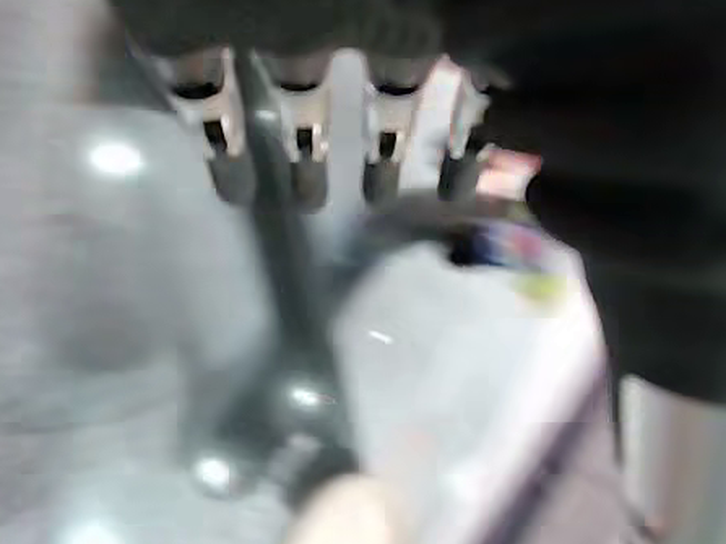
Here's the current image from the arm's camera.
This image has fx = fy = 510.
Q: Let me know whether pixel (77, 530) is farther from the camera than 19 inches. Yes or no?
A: yes
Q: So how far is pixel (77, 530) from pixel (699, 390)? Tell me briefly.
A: Straight line: 32.8 inches.
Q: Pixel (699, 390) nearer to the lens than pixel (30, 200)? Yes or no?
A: yes
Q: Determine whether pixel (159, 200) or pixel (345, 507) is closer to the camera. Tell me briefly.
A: Pixel (345, 507) is closer to the camera.
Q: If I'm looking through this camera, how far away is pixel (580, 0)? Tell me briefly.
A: 1.8 inches from the camera.
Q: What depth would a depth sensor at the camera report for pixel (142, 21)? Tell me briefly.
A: 2.6 inches, roughly.
